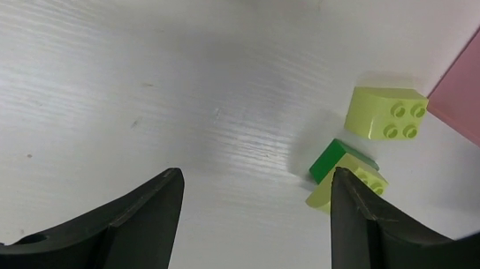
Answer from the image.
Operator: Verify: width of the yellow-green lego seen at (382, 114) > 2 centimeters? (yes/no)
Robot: yes
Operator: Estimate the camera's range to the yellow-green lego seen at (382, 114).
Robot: It's roughly 22.9 centimeters from the lens.
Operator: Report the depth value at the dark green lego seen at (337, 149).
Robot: Approximately 24.7 centimeters.
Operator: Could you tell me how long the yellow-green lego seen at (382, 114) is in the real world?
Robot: around 5.1 centimeters
